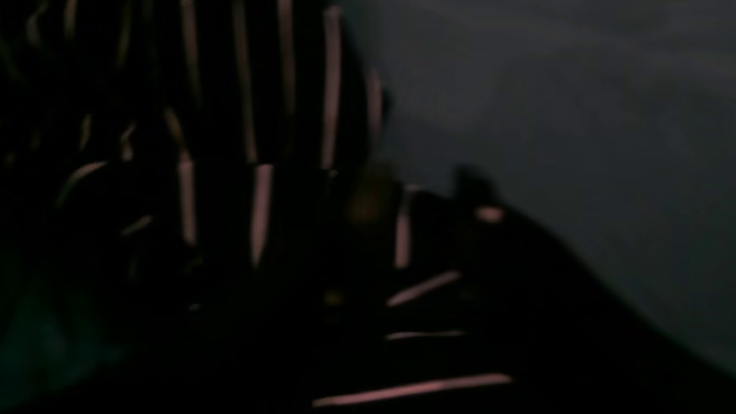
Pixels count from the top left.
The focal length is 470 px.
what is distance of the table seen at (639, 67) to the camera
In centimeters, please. about 22.0 centimetres
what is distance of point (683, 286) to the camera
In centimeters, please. about 18.2 centimetres
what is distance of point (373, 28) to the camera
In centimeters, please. about 28.0 centimetres
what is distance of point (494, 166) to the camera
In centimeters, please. about 22.6 centimetres
